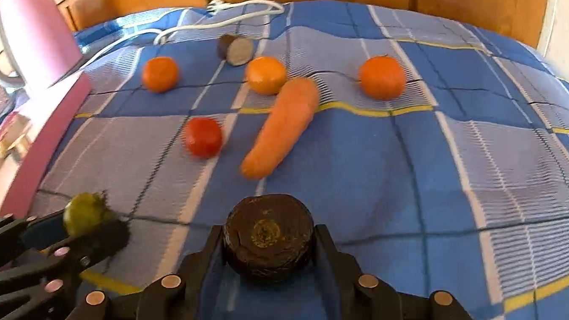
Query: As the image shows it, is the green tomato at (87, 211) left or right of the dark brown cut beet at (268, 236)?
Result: left
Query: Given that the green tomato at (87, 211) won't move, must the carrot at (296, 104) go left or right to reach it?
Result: left
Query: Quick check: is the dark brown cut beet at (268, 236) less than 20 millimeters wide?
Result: no
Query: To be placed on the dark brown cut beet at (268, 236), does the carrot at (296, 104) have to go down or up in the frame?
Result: down
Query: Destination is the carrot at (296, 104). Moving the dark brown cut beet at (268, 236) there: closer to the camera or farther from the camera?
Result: farther
